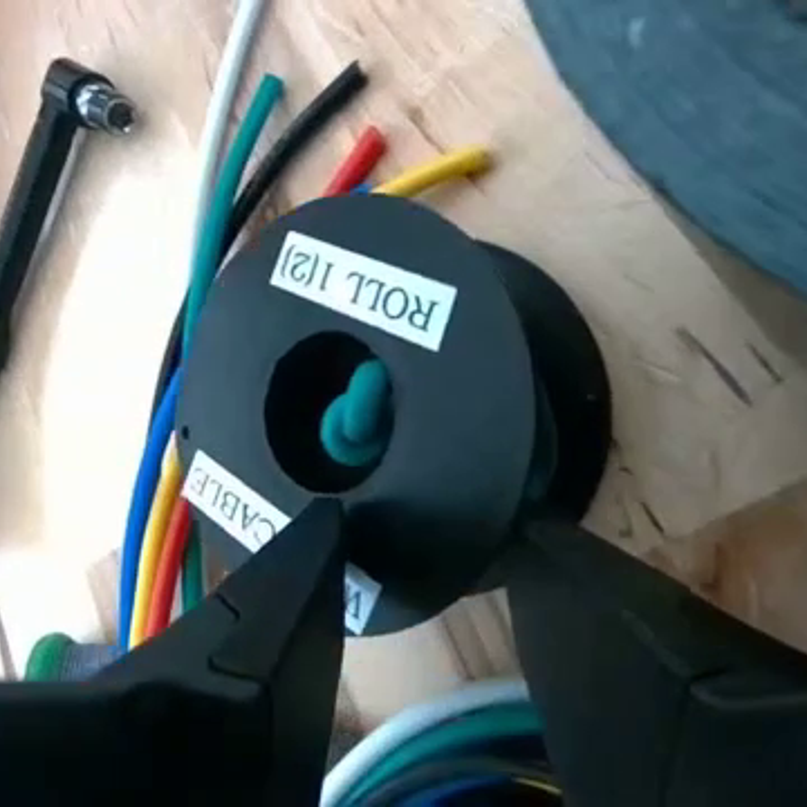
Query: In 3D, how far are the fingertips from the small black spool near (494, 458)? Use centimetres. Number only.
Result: 2.1
